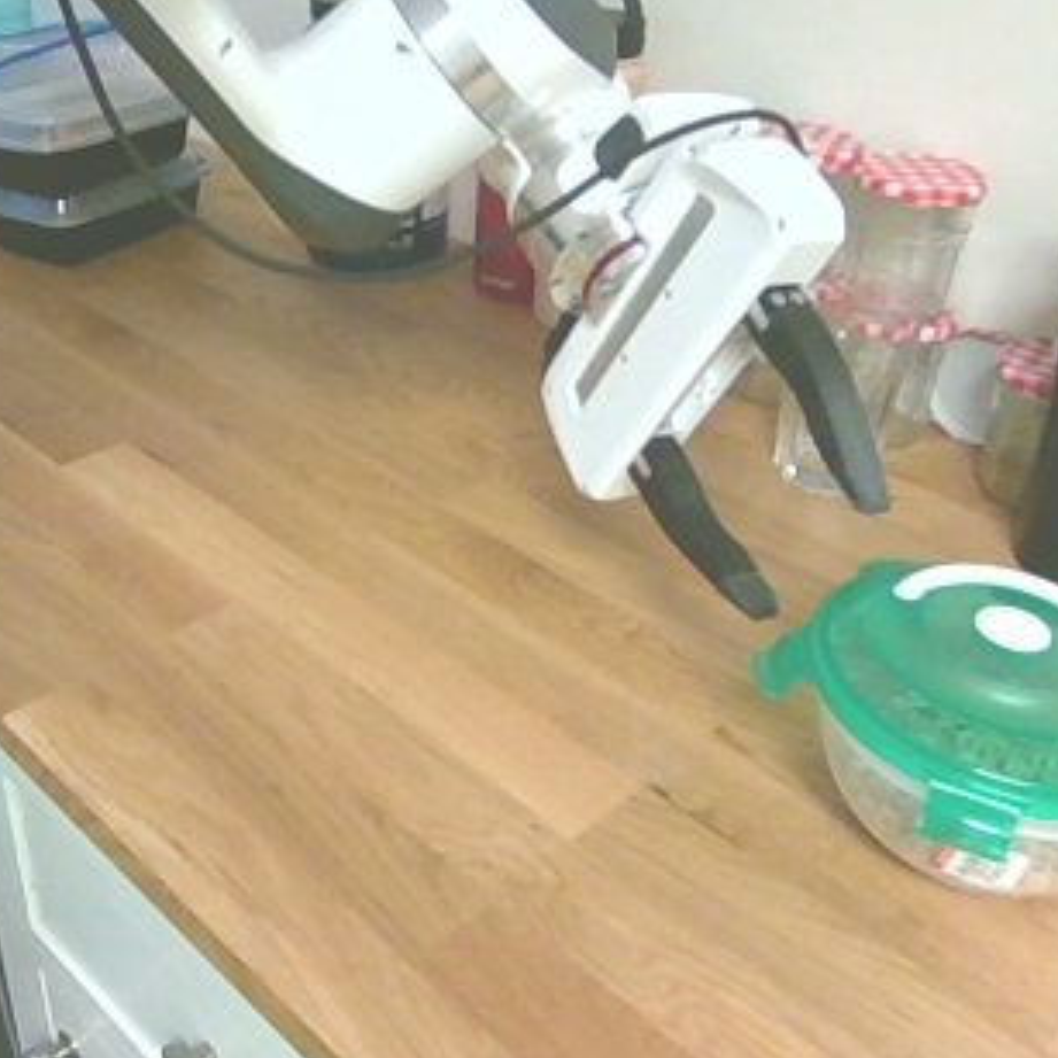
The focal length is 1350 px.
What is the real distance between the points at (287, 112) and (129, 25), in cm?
9.5
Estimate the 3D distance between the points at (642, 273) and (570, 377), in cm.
7.9
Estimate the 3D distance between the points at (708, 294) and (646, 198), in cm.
5.2
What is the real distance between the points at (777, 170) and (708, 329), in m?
0.073
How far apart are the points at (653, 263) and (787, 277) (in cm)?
7.1
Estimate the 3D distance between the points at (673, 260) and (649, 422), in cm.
7.8
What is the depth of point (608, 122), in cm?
64.2
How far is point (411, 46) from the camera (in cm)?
58.7
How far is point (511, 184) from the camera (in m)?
0.662
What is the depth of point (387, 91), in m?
0.594
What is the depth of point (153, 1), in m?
0.505
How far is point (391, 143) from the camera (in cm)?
60.4
